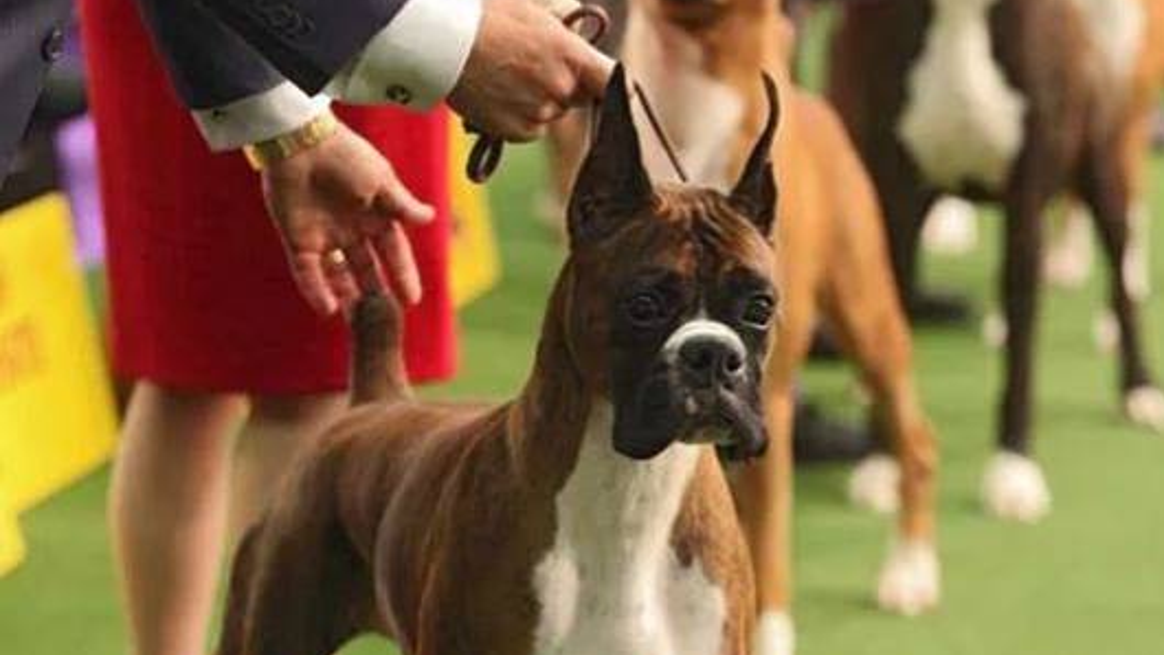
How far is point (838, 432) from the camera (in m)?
10.395
